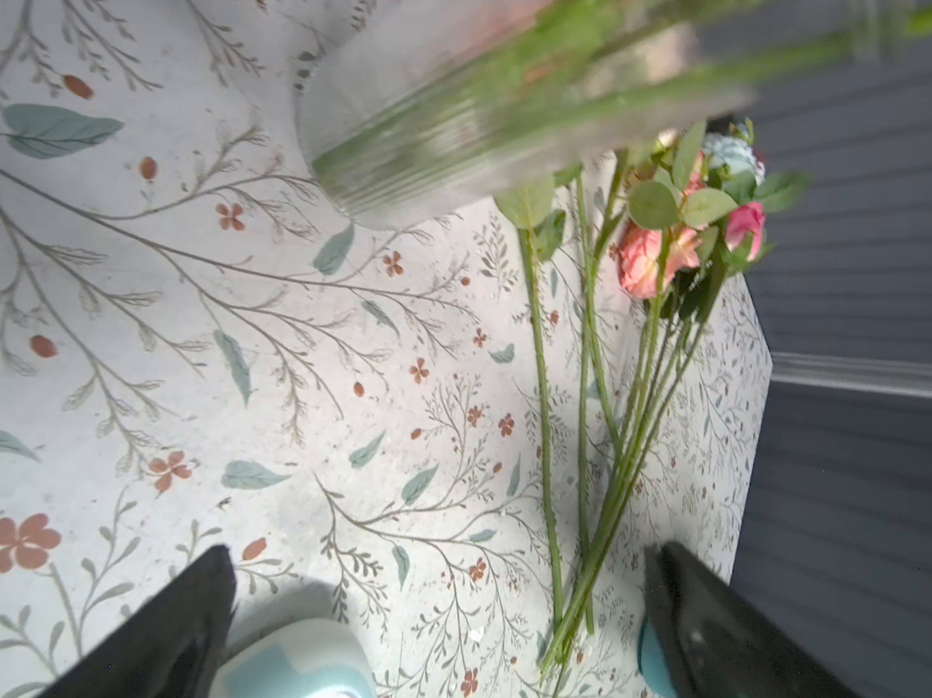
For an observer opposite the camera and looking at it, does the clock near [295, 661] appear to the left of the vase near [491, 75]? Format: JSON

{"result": "no"}

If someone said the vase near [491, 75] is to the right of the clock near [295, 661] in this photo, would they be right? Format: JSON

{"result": "yes"}

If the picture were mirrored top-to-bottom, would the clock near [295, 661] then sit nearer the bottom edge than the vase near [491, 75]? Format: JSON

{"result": "no"}

